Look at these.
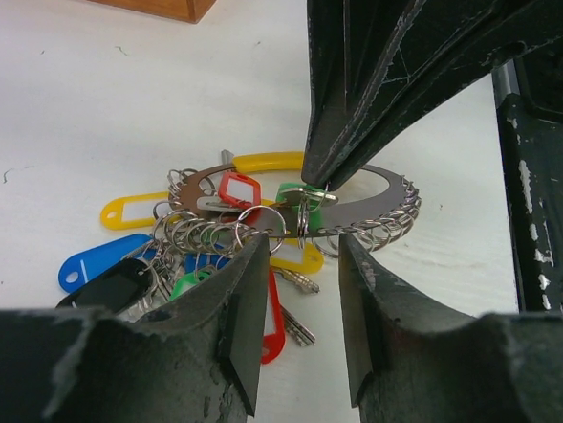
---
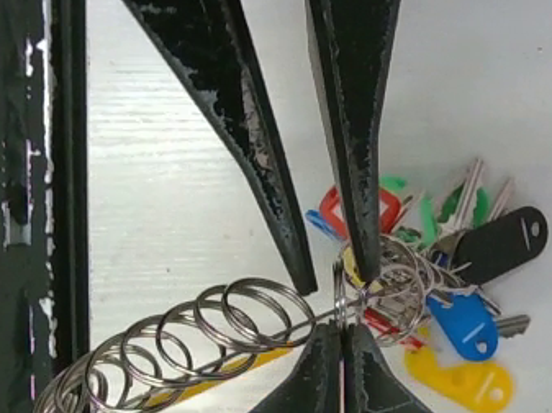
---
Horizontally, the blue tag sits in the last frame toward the right.
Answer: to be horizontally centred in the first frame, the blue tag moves right.
